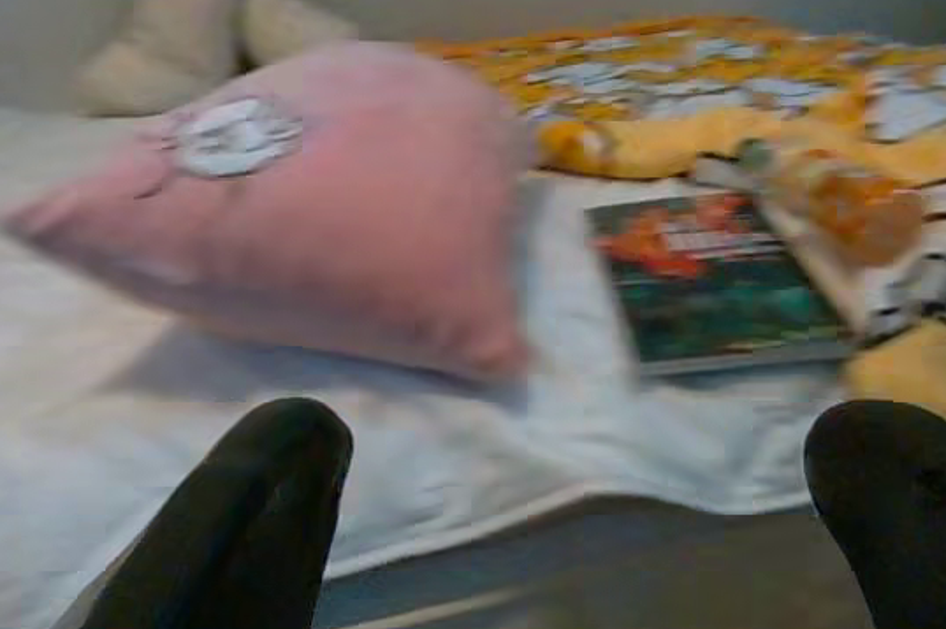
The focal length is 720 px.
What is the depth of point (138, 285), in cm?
39.2
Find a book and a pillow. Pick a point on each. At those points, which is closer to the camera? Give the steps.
Book: at (714, 283), depth ≈ 47.9 cm
Pillow: at (299, 209), depth ≈ 37.0 cm
Depths: 37.0 < 47.9
Answer: pillow
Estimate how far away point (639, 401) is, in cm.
41.8
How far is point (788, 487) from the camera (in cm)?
41.2
